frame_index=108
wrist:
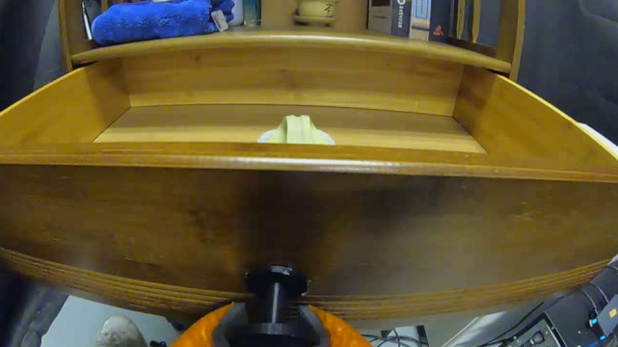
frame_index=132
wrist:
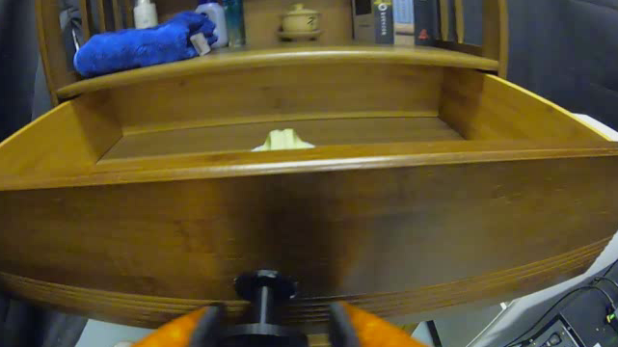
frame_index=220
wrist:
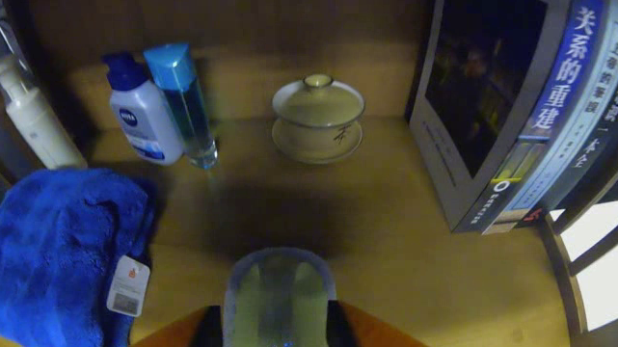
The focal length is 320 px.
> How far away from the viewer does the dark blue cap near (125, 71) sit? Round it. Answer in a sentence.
The estimated depth of the dark blue cap near (125, 71) from the camera is 24 cm.
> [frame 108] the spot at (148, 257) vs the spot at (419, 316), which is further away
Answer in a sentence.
From the camera's viewpoint, the farther of the spot at (148, 257) and the spot at (419, 316) is the spot at (419, 316).
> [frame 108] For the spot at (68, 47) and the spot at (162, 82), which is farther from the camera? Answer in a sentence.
Of the spot at (68, 47) and the spot at (162, 82), the one with the larger depth is the spot at (162, 82).
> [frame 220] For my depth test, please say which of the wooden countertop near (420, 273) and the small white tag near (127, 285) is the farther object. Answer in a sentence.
Checking the wooden countertop near (420, 273) against the small white tag near (127, 285), the farther from the camera turns out to be the wooden countertop.
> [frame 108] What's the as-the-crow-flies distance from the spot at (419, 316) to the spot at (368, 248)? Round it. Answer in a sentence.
A string stretched from the spot at (419, 316) to the spot at (368, 248) would measure 8 cm.
